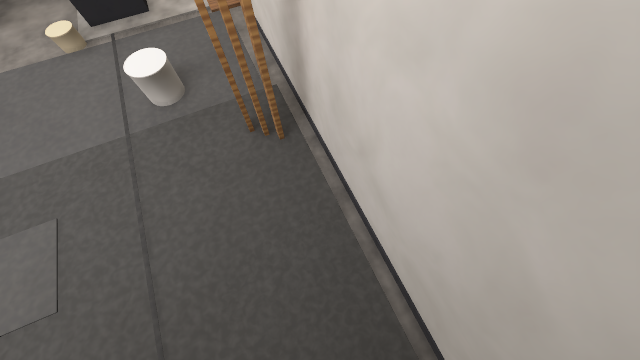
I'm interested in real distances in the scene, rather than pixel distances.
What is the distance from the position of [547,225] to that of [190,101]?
2.346m

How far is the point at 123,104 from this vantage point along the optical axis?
218.8cm

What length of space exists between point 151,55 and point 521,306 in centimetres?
250.2

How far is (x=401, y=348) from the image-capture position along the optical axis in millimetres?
1391

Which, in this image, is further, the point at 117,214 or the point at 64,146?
the point at 64,146

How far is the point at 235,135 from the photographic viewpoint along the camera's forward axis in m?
2.025

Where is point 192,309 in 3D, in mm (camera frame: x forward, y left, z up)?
(1502, 704, -715)

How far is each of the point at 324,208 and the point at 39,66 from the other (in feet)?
9.467

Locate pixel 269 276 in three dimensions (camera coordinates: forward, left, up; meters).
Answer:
(1.568, 0.291, -0.557)

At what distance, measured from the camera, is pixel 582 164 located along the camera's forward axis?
0.407 m

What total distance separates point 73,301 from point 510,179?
7.046 ft

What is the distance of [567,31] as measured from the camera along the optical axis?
36.2cm

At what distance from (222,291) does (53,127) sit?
75.77 inches

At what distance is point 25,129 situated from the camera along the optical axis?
2109 millimetres

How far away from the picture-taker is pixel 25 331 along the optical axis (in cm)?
147.6

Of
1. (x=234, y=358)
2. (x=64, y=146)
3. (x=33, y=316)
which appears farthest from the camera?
(x=64, y=146)

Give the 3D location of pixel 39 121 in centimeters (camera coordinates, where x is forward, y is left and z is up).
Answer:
(214.1, 220.9, 46.1)

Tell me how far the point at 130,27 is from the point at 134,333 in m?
2.708

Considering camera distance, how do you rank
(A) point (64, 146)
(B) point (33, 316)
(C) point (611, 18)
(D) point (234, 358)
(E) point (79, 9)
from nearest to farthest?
(C) point (611, 18), (D) point (234, 358), (B) point (33, 316), (A) point (64, 146), (E) point (79, 9)

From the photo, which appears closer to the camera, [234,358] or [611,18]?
[611,18]

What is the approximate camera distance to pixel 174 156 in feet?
6.422

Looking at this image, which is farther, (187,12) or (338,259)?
(187,12)

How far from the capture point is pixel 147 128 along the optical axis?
207.9cm
